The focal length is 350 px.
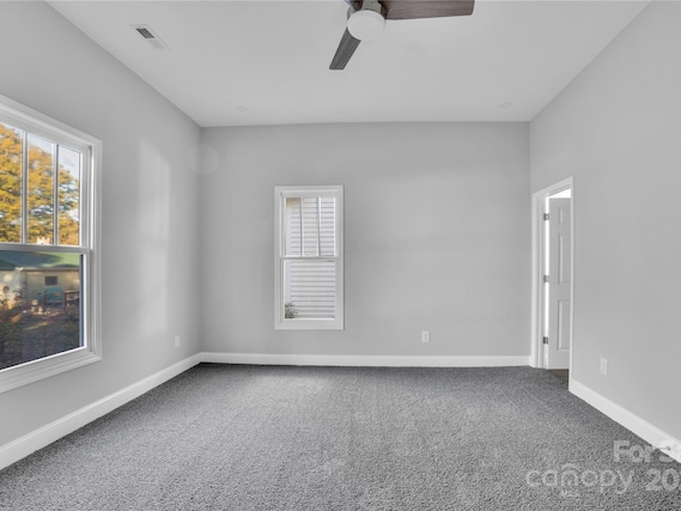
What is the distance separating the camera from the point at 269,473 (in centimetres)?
202

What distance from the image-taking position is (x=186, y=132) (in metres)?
4.05

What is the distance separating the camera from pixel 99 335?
2.79 meters

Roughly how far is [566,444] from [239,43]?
144 inches

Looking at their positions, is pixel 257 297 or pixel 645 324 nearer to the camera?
pixel 645 324

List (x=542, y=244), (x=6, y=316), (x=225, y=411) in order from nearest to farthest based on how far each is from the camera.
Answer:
(x=6, y=316) → (x=225, y=411) → (x=542, y=244)

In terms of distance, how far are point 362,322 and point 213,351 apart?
182cm

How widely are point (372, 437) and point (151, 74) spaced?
11.5ft

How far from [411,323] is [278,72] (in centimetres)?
293

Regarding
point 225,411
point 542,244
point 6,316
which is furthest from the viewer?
point 542,244

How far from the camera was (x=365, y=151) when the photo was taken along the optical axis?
4194mm

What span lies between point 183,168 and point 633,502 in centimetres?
450

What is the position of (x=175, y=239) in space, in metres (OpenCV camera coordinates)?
(-1.74, -0.16, 3.84)

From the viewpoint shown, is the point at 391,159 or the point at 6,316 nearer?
the point at 6,316

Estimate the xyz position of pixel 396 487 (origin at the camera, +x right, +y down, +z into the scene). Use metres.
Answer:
(0.30, 1.23, 1.86)

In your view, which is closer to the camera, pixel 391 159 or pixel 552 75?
pixel 552 75

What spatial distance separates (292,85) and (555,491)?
11.7 ft

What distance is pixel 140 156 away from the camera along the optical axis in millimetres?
3285

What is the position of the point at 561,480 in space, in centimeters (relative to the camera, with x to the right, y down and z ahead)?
(121, 123, 189)

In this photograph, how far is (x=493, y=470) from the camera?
1.99 meters

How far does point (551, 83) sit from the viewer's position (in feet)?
10.5

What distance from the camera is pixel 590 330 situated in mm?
2912

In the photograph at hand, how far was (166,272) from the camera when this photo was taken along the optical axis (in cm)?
368
